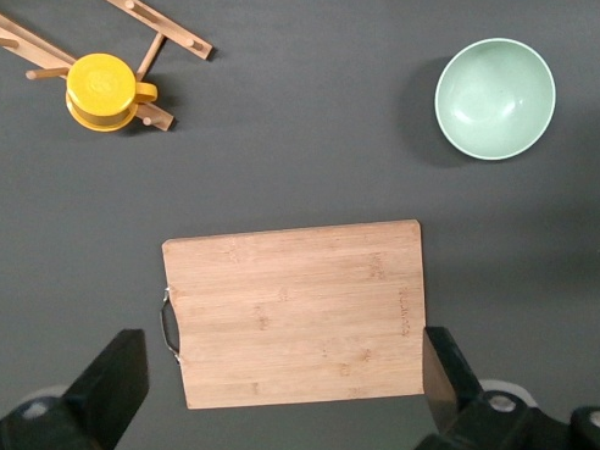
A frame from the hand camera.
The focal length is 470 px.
From the tips of the fingers, how far is it to the yellow cup?
A. 255 millimetres
B. 412 millimetres
B.
